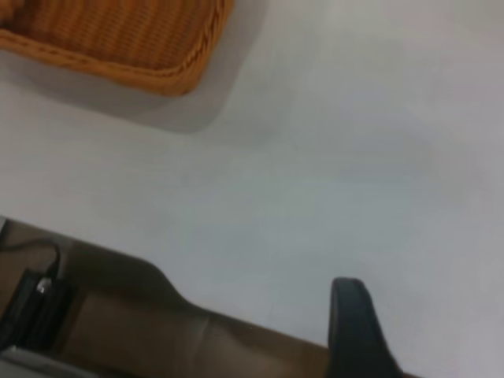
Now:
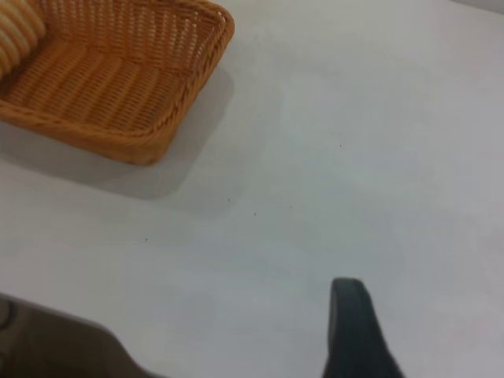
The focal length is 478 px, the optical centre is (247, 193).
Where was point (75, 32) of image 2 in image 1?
out of view
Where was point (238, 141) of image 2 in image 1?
[275, 61]
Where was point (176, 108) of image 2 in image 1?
[205, 38]
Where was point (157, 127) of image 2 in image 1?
[186, 64]
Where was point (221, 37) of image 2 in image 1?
out of view
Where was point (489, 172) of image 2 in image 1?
out of view
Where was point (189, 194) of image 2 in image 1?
[227, 125]
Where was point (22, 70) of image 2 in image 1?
[40, 0]
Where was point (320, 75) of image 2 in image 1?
out of view
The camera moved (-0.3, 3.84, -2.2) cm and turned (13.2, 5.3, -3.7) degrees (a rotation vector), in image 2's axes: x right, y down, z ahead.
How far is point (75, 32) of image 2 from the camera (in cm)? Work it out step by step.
Same point in image 1: out of view, so can't triangulate
Estimated depth: about 54.8 cm
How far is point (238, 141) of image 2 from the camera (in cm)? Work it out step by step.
Same point in image 1: (275, 61)
Lens distortion: small
With the camera's turn undone = (275, 61) rotated by (-13.2, -5.3, 3.7) degrees = (235, 175)
Shift in y = 175 - 141 = 34 px
Pixels from centre = 175 - 193 = -18 px
Depth = (focal length * move down - pixels from centre * move ahead) / shift = (478 * 3.84 - (-18) * (-2.2)) / 34 = (1835.52 - 39.6) / 34 = 1795.92 / 34 = 52.8 cm
